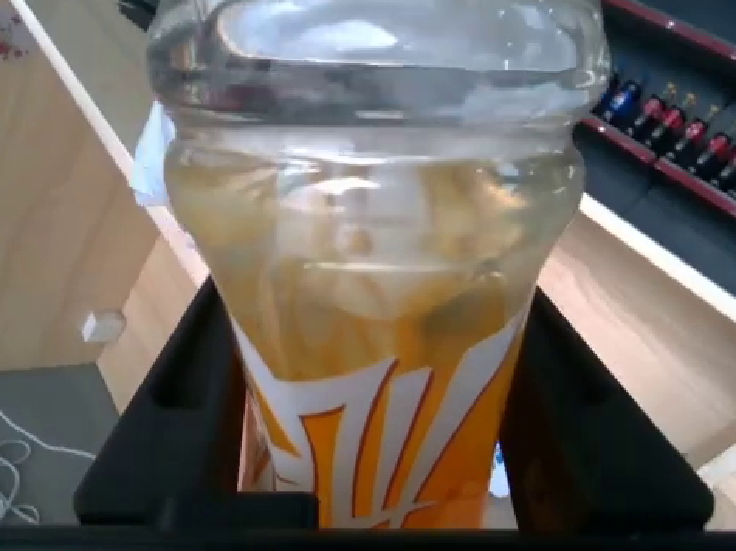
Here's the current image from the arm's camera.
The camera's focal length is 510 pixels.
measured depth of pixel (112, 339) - 1317 mm
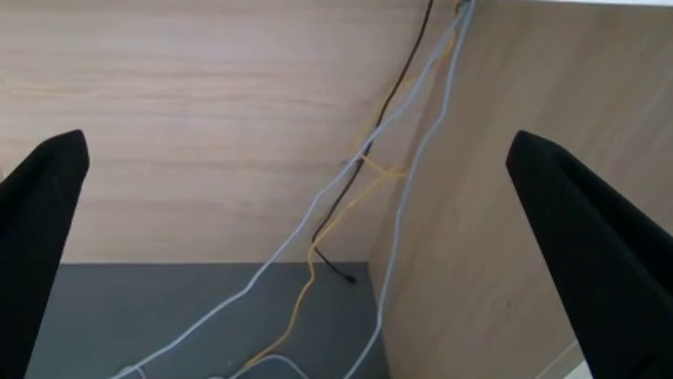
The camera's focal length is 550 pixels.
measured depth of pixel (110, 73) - 771 mm
